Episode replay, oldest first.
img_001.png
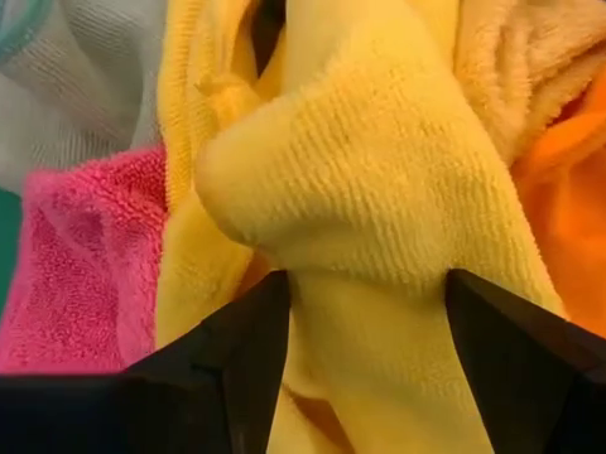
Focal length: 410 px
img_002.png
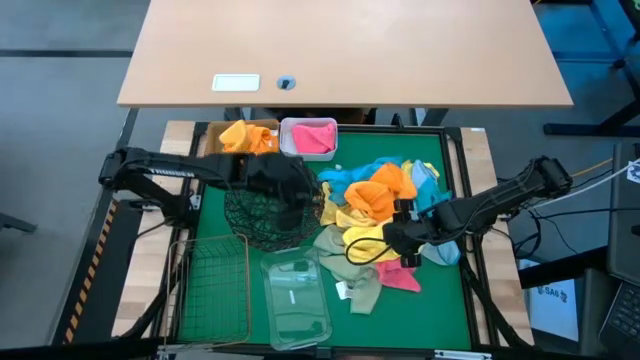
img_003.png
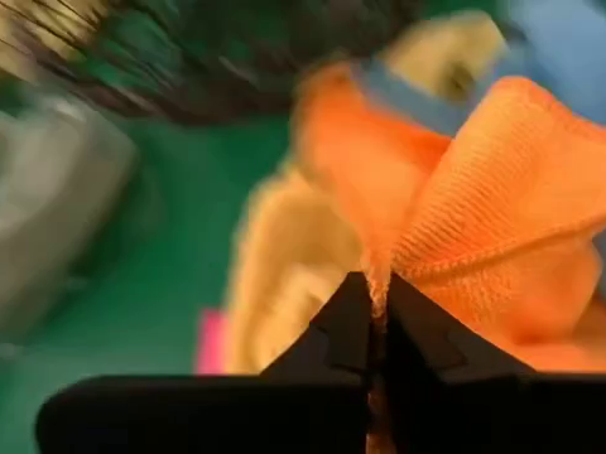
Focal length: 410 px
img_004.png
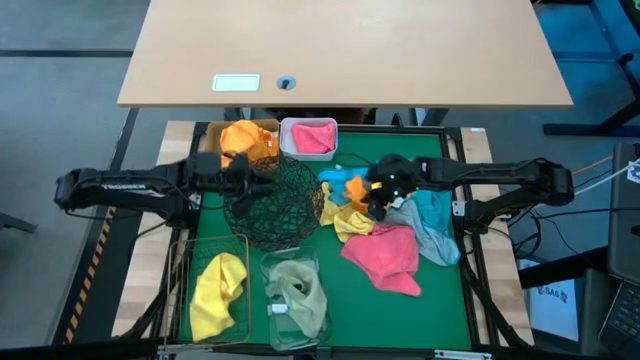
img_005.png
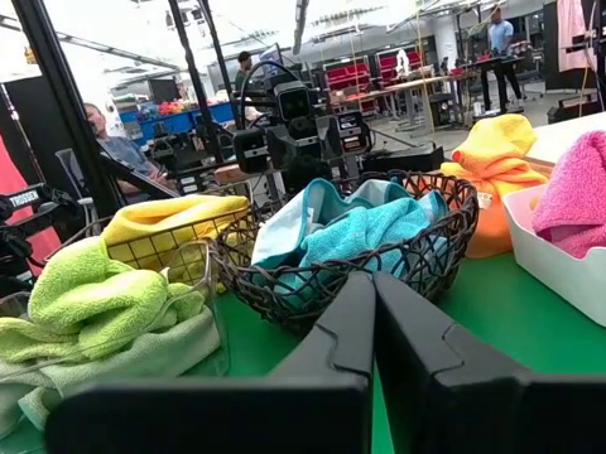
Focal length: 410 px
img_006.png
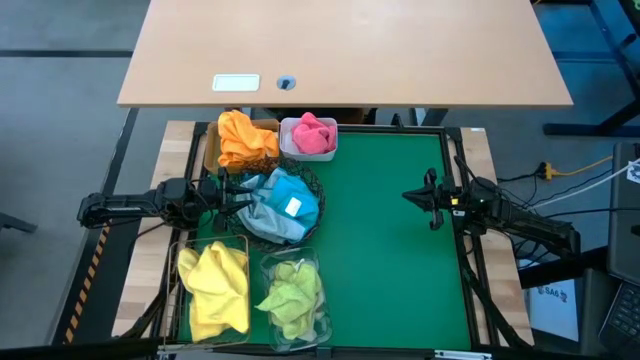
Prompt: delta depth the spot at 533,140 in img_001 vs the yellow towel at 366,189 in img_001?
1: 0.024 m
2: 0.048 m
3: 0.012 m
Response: 2

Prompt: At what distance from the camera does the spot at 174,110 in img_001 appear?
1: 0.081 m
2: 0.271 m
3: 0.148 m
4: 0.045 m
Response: 3

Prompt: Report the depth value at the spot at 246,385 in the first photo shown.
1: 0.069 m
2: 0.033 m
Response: 1

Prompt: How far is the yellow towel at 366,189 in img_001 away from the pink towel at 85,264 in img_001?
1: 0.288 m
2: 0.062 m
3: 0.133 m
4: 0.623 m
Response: 3

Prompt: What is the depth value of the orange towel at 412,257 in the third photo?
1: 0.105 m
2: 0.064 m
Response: 1

